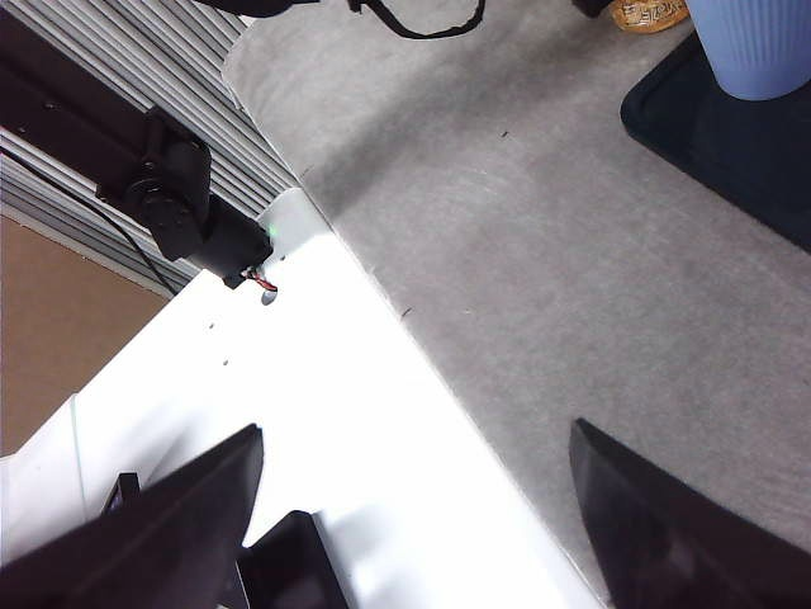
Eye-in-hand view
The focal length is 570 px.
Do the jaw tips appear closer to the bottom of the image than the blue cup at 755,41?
Yes.

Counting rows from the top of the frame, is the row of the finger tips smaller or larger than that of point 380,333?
Larger.

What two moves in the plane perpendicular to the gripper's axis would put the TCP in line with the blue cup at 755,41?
172 millimetres to the right, 91 millimetres up.

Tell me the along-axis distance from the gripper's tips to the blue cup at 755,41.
About 215 millimetres.

